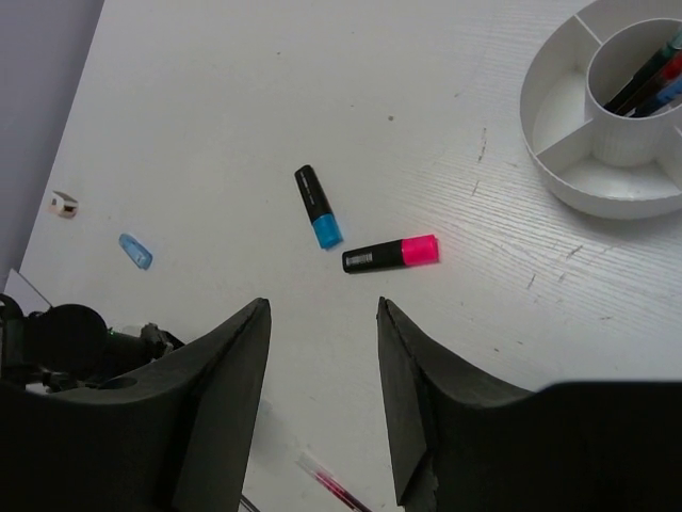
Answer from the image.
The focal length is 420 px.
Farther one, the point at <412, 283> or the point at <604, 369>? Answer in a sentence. The point at <412, 283> is farther.
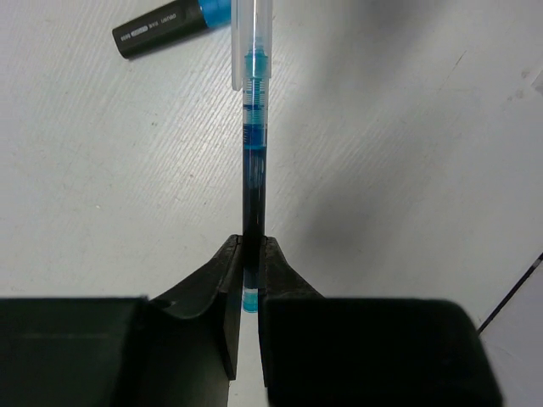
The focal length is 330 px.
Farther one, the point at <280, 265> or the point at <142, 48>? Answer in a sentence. The point at <142, 48> is farther.
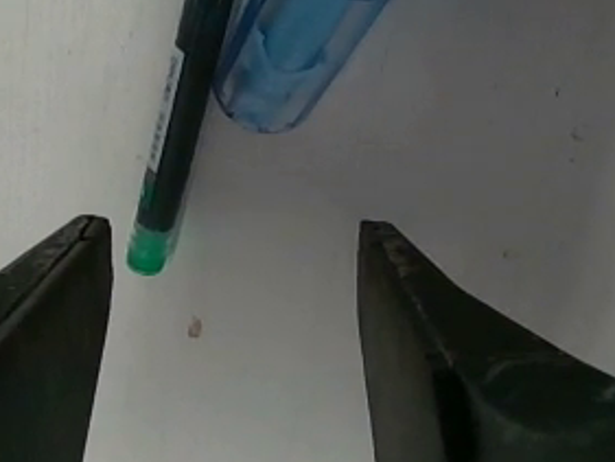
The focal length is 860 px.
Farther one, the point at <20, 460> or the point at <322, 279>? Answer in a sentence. The point at <322, 279> is farther.
